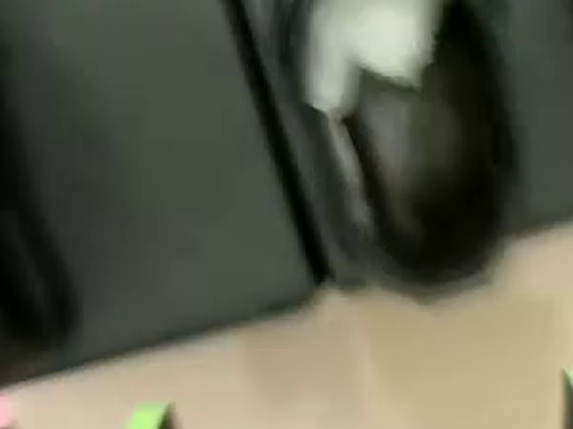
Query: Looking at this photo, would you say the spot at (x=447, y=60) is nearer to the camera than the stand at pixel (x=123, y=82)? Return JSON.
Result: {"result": true}
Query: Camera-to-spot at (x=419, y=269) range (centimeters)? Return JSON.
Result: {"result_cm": 21.5}
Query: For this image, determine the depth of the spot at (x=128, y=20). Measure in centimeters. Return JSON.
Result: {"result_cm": 30.5}
